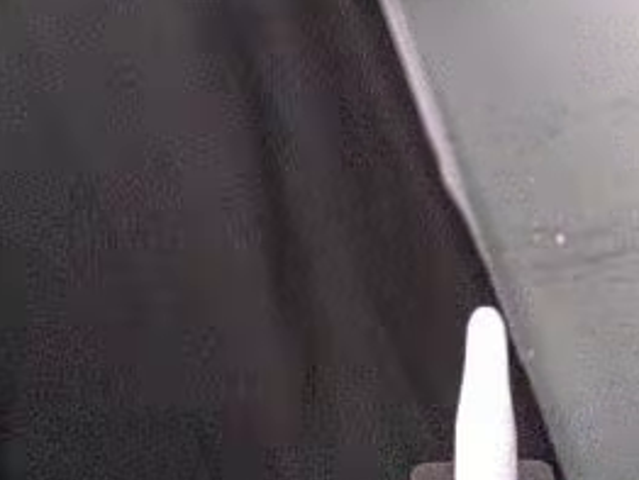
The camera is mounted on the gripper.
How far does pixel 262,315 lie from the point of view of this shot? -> about 0.941 meters
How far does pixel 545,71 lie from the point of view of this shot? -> about 0.830 meters
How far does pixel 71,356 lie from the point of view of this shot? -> about 0.882 meters
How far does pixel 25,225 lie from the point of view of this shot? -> about 0.857 meters
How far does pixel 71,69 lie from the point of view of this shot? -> about 0.865 meters
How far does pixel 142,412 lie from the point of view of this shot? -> about 0.912 meters
